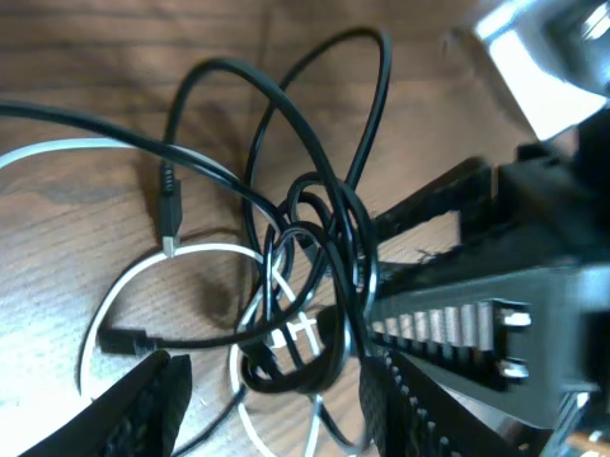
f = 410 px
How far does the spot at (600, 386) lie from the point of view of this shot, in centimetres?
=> It's about 12.0 centimetres away.
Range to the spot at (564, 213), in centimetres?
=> Estimated at 12.4 centimetres.
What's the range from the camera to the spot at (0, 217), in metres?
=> I'd estimate 0.144 metres.
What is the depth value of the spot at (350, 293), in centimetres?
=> I'd estimate 13.9 centimetres.
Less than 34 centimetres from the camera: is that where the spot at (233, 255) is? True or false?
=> True.
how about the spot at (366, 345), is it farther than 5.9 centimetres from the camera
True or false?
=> True.
